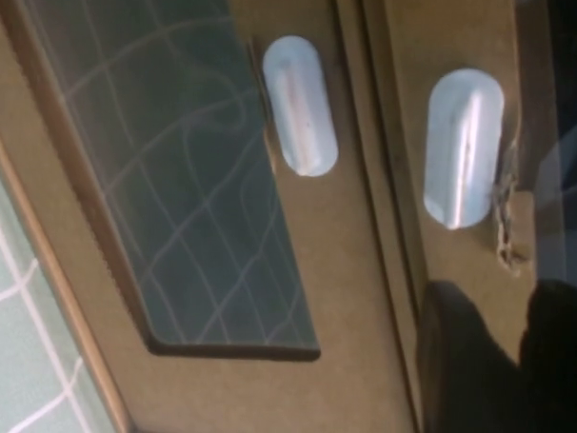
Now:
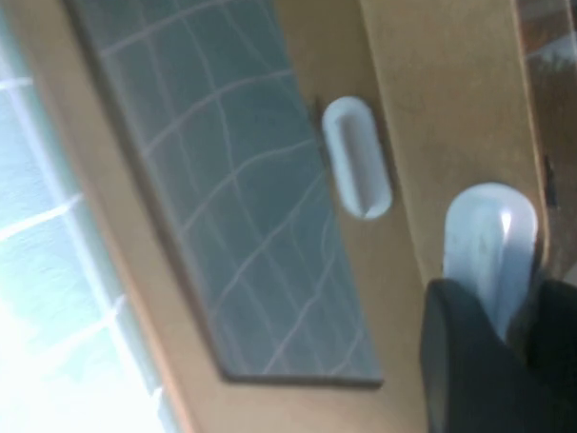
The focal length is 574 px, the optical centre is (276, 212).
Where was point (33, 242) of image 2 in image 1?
out of view
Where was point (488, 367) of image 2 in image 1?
on the gripper
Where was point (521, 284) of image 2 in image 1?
moved
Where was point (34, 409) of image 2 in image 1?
out of view
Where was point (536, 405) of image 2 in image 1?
on the gripper
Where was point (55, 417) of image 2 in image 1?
out of view
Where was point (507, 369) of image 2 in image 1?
on the gripper
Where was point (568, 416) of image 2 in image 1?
on the gripper
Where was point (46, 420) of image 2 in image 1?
out of view
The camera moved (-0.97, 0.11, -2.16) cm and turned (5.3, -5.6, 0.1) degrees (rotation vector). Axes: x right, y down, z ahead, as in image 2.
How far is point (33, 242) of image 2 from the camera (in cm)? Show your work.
Same point in image 1: out of view, so can't triangulate
Estimated depth ~ 22.4 cm
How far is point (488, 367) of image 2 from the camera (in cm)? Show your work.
Same point in image 1: it moves with the camera, so can't triangulate
Estimated depth ~ 8.0 cm
